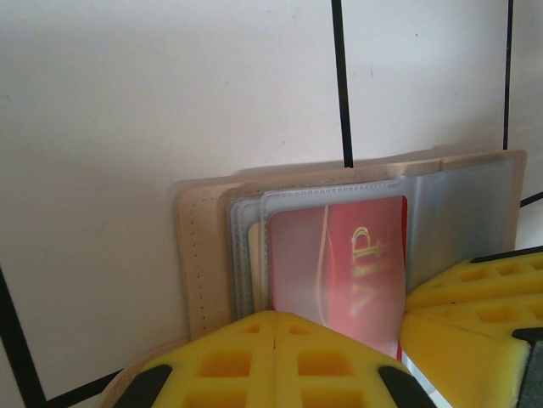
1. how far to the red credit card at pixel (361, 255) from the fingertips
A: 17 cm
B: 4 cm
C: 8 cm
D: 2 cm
B
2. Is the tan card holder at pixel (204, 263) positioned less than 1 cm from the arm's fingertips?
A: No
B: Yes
A
